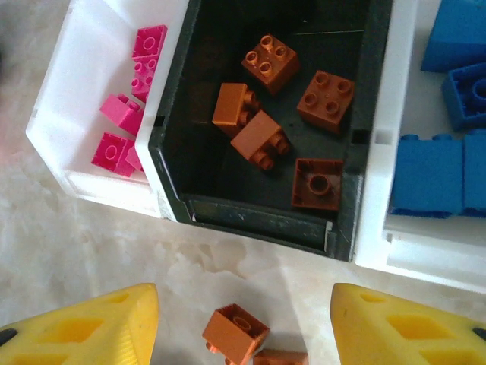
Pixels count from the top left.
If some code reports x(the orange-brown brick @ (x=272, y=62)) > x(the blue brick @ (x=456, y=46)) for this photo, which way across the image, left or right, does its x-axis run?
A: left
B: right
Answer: A: left
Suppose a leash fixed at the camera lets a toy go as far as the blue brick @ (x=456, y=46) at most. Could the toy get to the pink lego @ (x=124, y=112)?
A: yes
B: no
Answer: B: no
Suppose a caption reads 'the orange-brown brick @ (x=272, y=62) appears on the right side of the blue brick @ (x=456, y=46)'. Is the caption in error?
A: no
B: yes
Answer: B: yes
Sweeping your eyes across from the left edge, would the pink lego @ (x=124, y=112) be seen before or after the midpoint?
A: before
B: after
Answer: A: before
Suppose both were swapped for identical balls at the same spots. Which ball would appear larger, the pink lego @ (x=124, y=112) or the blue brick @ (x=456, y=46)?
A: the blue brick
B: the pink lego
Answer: A: the blue brick
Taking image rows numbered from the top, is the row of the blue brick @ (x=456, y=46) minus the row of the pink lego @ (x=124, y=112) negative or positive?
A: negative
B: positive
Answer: A: negative
